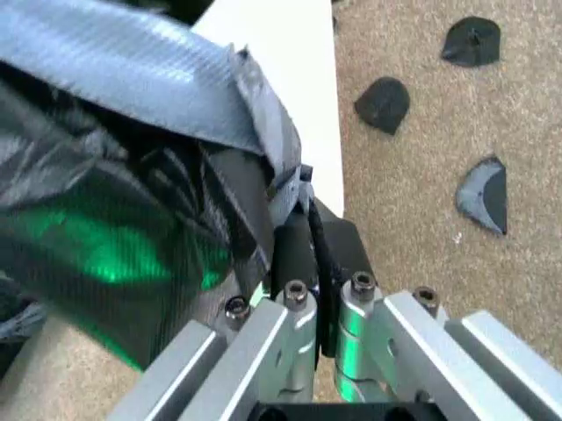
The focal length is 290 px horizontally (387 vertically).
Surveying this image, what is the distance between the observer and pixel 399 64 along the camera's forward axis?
380mm

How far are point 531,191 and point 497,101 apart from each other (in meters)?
0.089

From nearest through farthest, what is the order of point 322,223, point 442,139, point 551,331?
point 322,223
point 551,331
point 442,139

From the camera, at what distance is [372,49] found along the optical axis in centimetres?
40.1

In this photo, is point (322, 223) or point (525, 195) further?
point (525, 195)

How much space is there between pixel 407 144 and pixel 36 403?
22.28 inches

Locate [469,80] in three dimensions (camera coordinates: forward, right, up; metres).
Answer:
(0.343, 0.236, 0.121)

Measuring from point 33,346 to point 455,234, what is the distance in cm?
59.1

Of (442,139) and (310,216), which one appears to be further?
(442,139)

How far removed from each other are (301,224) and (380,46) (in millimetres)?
362

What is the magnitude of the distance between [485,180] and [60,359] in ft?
1.909

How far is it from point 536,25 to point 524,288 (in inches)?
9.62

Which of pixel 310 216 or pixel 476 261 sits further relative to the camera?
pixel 476 261

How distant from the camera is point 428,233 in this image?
307mm

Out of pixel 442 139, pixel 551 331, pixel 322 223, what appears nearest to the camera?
pixel 322 223

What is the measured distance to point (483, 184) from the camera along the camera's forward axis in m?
0.303

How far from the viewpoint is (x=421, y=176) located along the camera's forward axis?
32.8 cm

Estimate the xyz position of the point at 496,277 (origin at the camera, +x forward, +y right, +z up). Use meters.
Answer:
(0.275, 0.216, -0.048)

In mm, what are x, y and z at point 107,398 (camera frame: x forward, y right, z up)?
(368, -220, -183)

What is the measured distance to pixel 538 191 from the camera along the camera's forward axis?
0.285 meters

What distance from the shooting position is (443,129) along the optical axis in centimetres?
33.5

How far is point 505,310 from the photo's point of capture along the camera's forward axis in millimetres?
265

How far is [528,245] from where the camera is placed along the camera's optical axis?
27.5 cm
